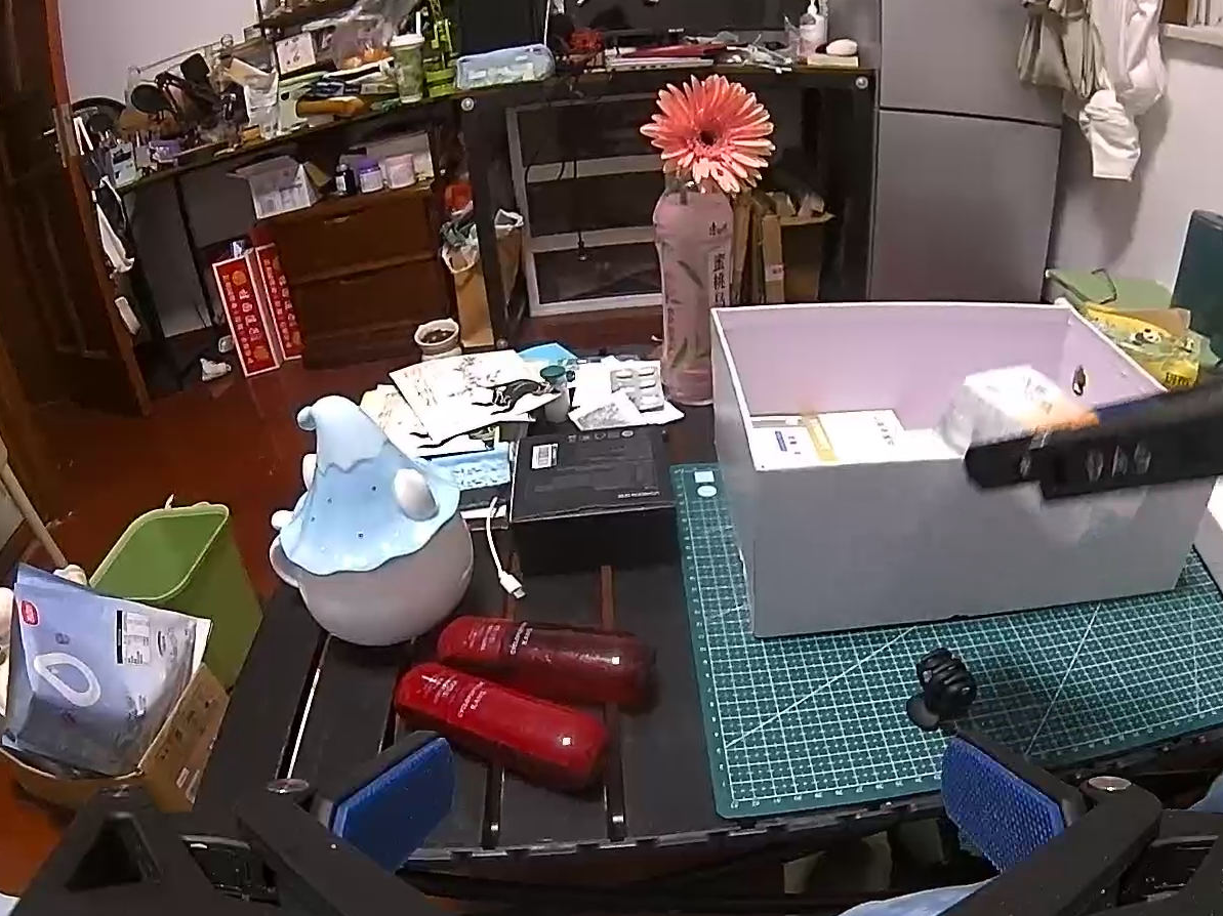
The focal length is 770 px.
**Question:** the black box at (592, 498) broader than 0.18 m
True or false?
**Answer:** false

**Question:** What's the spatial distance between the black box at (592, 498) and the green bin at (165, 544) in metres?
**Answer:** 1.020 m

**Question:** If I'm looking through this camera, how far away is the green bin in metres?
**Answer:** 1.054 m

